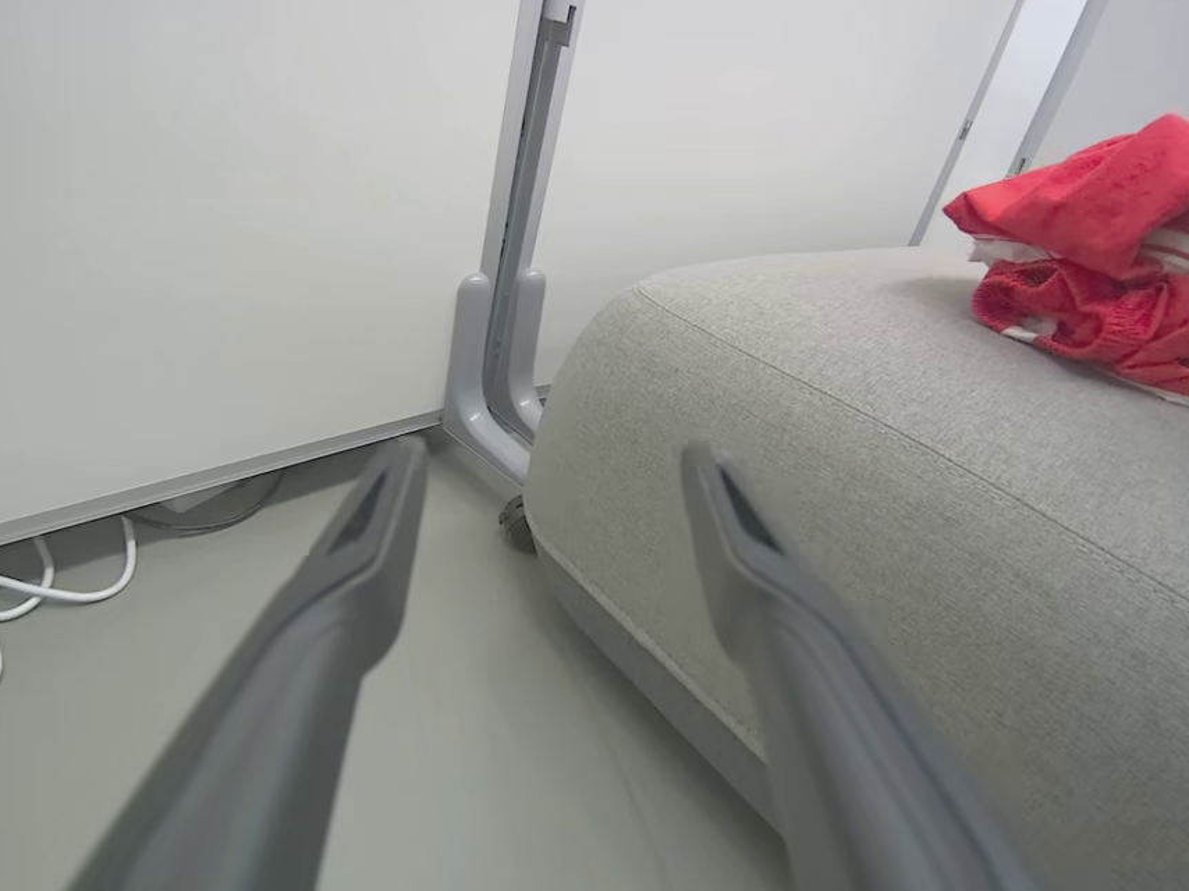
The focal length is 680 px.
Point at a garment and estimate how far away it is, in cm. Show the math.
Pixel: (1124, 277)
Opposite edges: (1079, 358), (1175, 116)
Size in the image = sqrt((1175 - 1079)^2 + (358 - 116)^2) = 260 px
Real size ≈ 13.9 cm
Depth = focal length * real size / size in the image = 680 * 13.9 / 260 = 36.4 cm
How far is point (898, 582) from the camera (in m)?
0.334
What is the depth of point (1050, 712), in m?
0.290
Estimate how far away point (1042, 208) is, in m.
0.394
